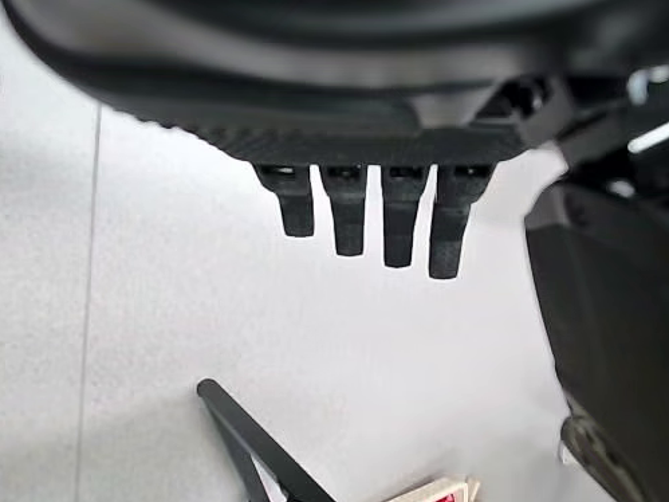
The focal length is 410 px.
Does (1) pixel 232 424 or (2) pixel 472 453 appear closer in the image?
(1) pixel 232 424

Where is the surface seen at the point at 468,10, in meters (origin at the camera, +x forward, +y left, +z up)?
(0.046, -0.015, 0.026)

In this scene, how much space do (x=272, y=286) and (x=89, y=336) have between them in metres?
0.276

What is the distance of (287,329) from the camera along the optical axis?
29.70 inches

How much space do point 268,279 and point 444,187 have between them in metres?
0.628

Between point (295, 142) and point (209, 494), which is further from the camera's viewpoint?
point (209, 494)

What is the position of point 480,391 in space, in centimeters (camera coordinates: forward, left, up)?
(119.4, -45.5, -43.5)

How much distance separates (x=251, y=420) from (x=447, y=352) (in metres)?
0.656

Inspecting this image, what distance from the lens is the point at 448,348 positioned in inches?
41.83

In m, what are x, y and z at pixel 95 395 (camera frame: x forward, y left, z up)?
(0.584, 0.334, -0.204)

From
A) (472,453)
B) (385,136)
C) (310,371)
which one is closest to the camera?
(385,136)

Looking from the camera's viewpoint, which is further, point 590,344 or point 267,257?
point 267,257

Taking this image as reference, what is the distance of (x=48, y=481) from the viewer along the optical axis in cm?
56.2

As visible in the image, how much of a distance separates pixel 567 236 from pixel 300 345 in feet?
2.420

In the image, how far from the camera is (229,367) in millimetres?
697

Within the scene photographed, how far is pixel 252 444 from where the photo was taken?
1.703ft

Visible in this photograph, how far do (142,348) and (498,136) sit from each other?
64.6 centimetres

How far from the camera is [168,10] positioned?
0.159 ft

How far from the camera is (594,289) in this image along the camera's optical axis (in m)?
0.067

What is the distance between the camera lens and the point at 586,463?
8.9cm

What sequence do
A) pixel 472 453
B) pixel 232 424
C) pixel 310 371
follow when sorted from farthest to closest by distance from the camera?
1. pixel 472 453
2. pixel 310 371
3. pixel 232 424

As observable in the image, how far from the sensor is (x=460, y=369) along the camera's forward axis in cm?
111.5

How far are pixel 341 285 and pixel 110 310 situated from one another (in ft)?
1.301
